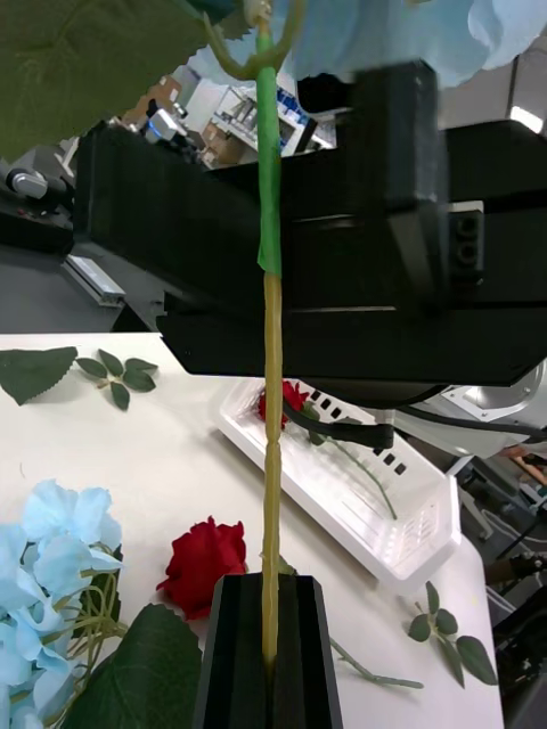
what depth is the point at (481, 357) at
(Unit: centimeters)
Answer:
10
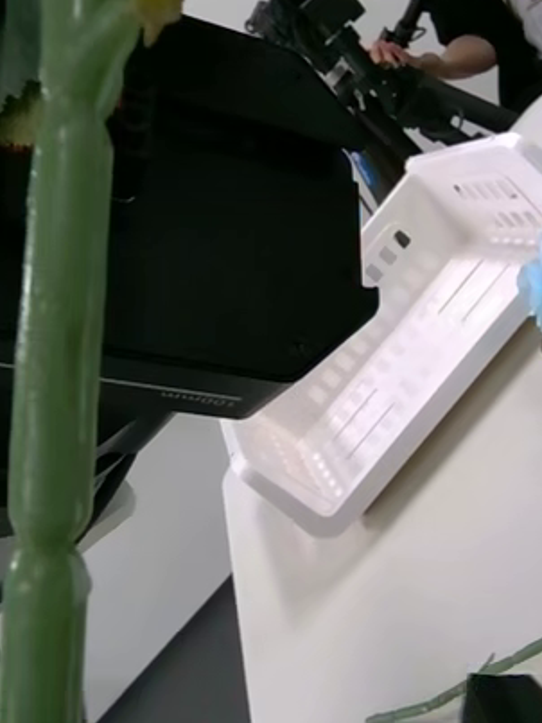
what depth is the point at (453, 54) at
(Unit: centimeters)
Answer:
141
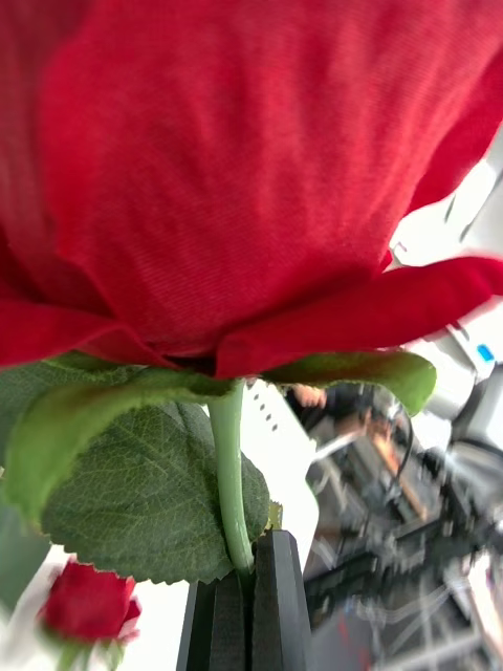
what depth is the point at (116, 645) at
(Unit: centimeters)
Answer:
35
